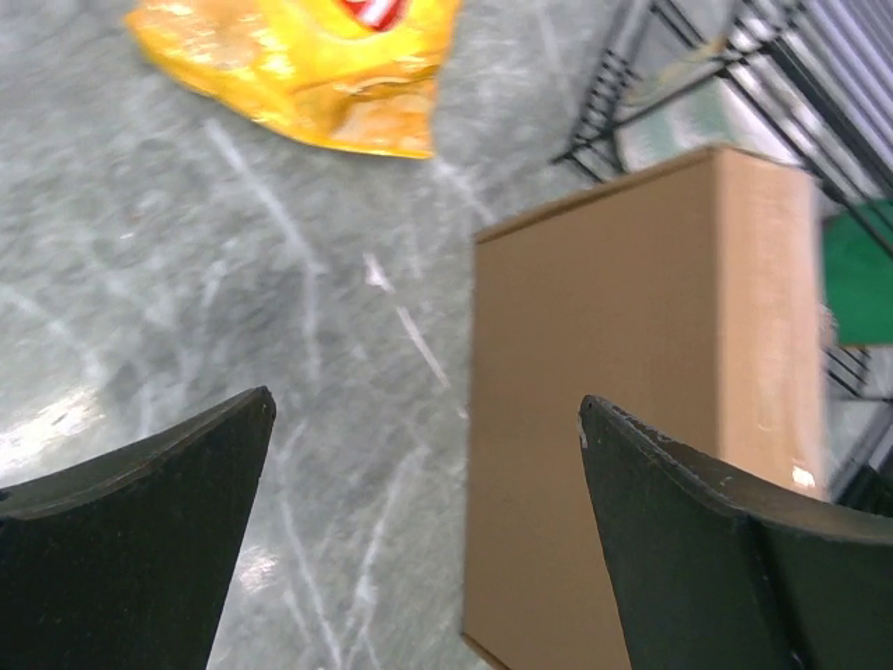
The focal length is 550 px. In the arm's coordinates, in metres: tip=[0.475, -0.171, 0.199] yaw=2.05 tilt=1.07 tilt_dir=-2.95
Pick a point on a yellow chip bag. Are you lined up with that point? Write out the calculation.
Yellow chip bag: pixel (332, 73)
Spot straight below the gripper: (290, 402)
Gap right in the image ≈ 0.010 m
Gap up in the image ≈ 0.185 m
Image right, in the arm's axes = (cos(yaw), sin(yaw)) = (cos(2.05), sin(2.05)) = (-0.461, 0.887)
Image up, in the arm's axes = (-sin(yaw), cos(yaw)) = (-0.887, -0.461)
Move = gap right × image right + gap up × image up = 0.010 × (-0.461, 0.887) + 0.185 × (-0.887, -0.461) = (-0.169, -0.076) m
Target = tip + move = (0.475, -0.171) + (-0.169, -0.076) = (0.306, -0.247) m
Length of the move = √((-0.169)² + (-0.076)²) = 0.185 m
Lined up (within 0.02 m)? 0.185 ≥ 0.02, so no
